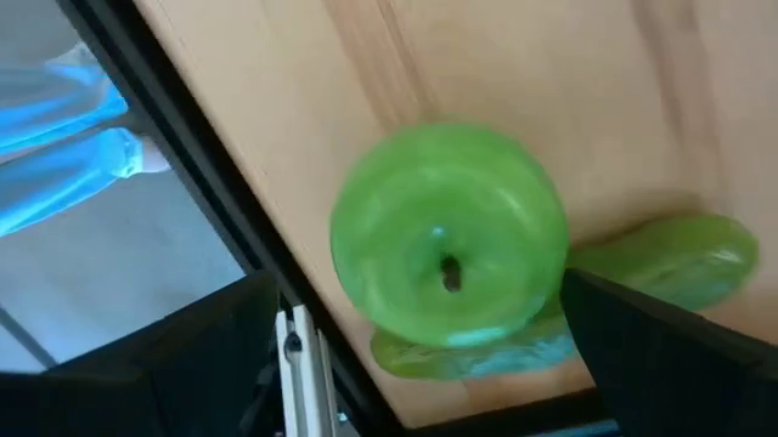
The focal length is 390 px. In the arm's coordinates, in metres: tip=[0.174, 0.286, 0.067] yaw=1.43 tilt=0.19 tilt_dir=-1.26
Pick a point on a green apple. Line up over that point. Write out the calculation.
Green apple: at (449, 237)
Going straight down, the gripper lands at: (429, 250)
Offset right in the image ≈ 0.005 m
Offset up in the image ≈ 0.005 m
Image right, in the arm's axes = (cos(yaw), sin(yaw)) = (cos(1.43), sin(1.43)) = (0.140, 0.990)
Image up, in the arm's axes = (-sin(yaw), cos(yaw)) = (-0.990, 0.140)
Move = offset right · image right + offset up · image up = 0.005 · (0.140, 0.990) + 0.005 · (-0.990, 0.140) = (-0.004, 0.006) m
Goal = tip + move = (0.174, 0.286) + (-0.004, 0.006) = (0.170, 0.292) m
Length of the move = √((-0.004)² + 0.006²) = 0.007 m
Lined up already (within 0.02 m)? 0.007 < 0.02, so yes
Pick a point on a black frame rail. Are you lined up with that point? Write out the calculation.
Black frame rail: at (216, 196)
Going straight down, the gripper lands at: (429, 250)
Offset right in the image ≈ -0.104 m
Offset up in the image ≈ -0.008 m (measured in the arm's xy plane; from this camera angle, the point appears above the landing spot)
Image right, in the arm's axes = (cos(yaw), sin(yaw)) = (cos(1.43), sin(1.43)) = (0.140, 0.990)
Image up, in the arm's axes = (-sin(yaw), cos(yaw)) = (-0.990, 0.140)
Move = offset right · image right + offset up · image up = -0.104 · (0.140, 0.990) + (-0.008) · (-0.990, 0.140) = (-0.007, -0.104) m
Goal = tip + move = (0.174, 0.286) + (-0.007, -0.104) = (0.167, 0.182) m
Length of the move = √((-0.007)² + (-0.104)²) = 0.104 m
Lined up (within 0.02 m)? 0.104 ≥ 0.02, so no
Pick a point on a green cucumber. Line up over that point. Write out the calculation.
Green cucumber: at (664, 262)
Going straight down, the gripper lands at: (429, 250)
Offset right in the image ≈ 0.092 m
Offset up in the image ≈ -0.019 m
Image right, in the arm's axes = (cos(yaw), sin(yaw)) = (cos(1.43), sin(1.43)) = (0.140, 0.990)
Image up, in the arm's axes = (-sin(yaw), cos(yaw)) = (-0.990, 0.140)
Move = offset right · image right + offset up · image up = 0.092 · (0.140, 0.990) + (-0.019) · (-0.990, 0.140) = (0.032, 0.088) m
Goal = tip + move = (0.174, 0.286) + (0.032, 0.088) = (0.206, 0.374) m
Length of the move = √(0.032² + 0.088²) = 0.094 m
Lined up already (within 0.02 m)? 0.094 ≥ 0.02, so no
